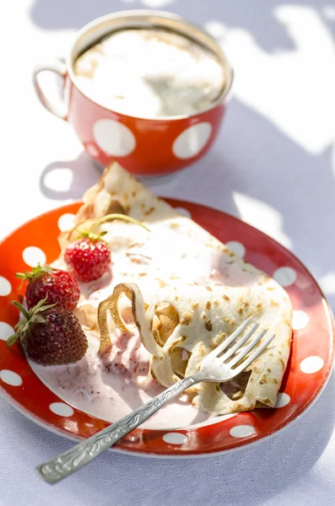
**Do you know how wide the whole strawberry @ (93, 250) is in centimetres? Digits only.**
2.9

**Longest visible extent of the whole strawberry @ (93, 250) in centimetres? Digits only.**
4.7

**Give me the width of the red polka dot cup, please. In centimetres, please. Digits only.**
11.2

**how long the coffee cup rim @ (150, 19) is in centimetres? Digits only.**
11.5

**How far does the fork handle @ (109, 436) extend at its longest in centimetres? Digits only.**
9.6

**Measure the coffee cup rim @ (150, 19) to the pancake @ (181, 293), straight line. In centimetres, please. Digits only.**
25.6

